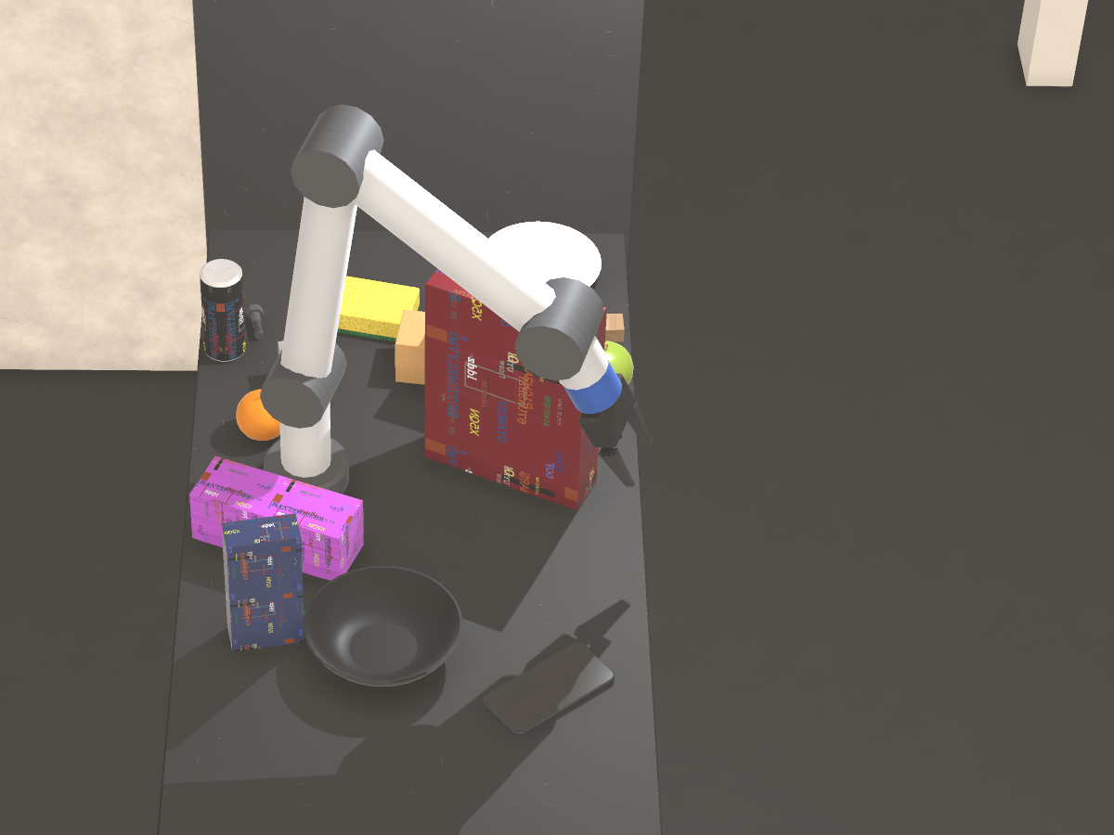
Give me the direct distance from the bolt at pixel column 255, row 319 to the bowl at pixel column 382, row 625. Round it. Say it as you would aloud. Fifty-five centimetres.
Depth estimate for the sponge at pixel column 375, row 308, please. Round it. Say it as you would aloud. Four hundred one centimetres.
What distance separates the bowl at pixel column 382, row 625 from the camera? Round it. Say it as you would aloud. Three hundred sixty-six centimetres.
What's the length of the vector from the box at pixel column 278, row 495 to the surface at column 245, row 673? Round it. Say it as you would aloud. Twenty-three centimetres.
